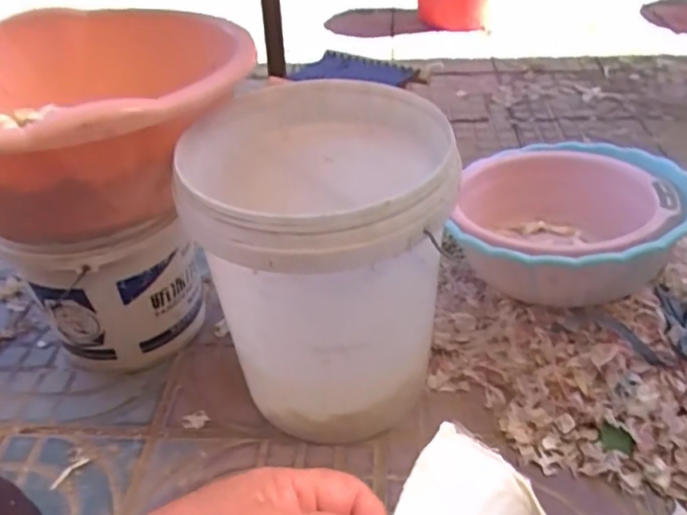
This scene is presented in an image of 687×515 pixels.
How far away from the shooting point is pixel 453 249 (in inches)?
40.09

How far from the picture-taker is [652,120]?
1.325 m

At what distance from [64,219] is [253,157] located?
0.245 meters

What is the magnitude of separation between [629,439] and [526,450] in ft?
0.398

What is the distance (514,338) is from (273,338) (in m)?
0.353

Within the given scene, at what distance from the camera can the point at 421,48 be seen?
2034 millimetres

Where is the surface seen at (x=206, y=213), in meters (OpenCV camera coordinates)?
(-0.129, -0.042, 0.553)

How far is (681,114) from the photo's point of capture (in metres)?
1.344

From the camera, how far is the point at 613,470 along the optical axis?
68.6cm

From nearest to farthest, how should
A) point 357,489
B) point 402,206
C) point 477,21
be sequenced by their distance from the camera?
point 357,489
point 402,206
point 477,21

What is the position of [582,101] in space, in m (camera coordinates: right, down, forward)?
(0.594, -0.386, 1.432)

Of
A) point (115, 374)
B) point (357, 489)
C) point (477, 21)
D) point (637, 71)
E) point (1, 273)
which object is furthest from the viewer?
point (477, 21)

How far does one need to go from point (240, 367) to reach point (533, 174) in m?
0.541

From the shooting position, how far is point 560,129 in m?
1.358

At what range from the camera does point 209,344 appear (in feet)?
3.163

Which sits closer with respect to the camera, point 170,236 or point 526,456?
point 526,456

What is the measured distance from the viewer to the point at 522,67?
1567 millimetres

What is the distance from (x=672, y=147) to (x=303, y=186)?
86.5 centimetres

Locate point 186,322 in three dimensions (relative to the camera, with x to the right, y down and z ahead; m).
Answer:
(-0.249, 0.104, 0.931)

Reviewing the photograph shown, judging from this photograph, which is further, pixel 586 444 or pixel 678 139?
pixel 678 139

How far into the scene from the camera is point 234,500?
21.3cm

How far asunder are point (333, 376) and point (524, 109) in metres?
1.025

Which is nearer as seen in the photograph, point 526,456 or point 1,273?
point 526,456
